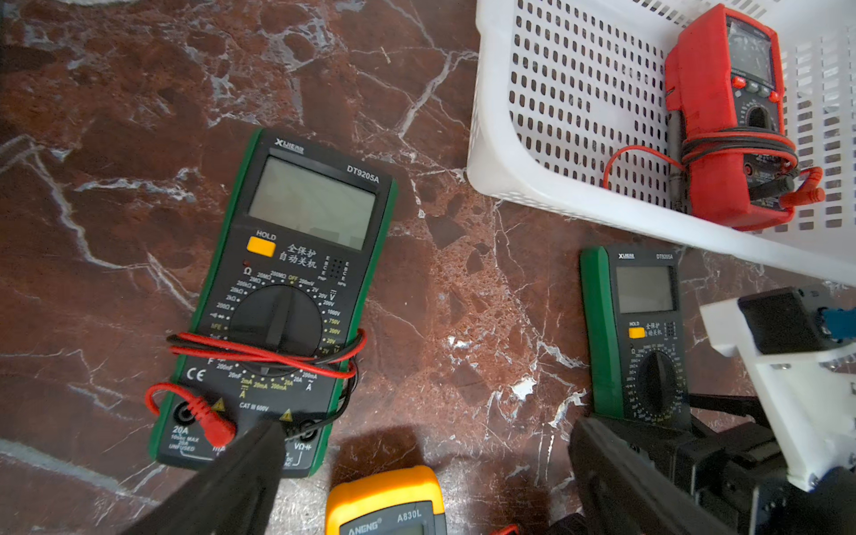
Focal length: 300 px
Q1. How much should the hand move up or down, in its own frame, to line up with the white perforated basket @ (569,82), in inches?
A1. Up by 4.1 inches.

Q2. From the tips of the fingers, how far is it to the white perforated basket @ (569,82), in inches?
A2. Roughly 11.3 inches.

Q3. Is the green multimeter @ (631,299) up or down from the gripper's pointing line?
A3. Down.

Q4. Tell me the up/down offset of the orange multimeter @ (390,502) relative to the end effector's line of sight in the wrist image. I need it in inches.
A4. Down by 4.0 inches.

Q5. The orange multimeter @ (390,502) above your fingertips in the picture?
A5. No.

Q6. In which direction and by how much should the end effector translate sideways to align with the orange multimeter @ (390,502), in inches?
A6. Left by 0.8 inches.

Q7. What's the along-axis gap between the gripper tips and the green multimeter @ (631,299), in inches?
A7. Roughly 5.5 inches.

